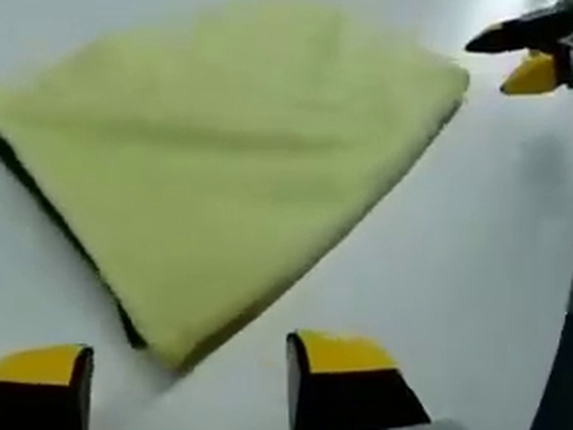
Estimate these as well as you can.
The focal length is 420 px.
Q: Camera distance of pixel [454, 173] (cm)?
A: 28.5 centimetres
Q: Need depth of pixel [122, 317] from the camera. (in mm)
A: 162 millimetres
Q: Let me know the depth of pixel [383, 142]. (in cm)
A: 28.4 centimetres
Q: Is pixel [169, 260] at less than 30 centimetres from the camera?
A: yes
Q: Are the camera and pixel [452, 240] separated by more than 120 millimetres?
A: yes
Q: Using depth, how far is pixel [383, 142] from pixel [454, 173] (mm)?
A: 59 millimetres
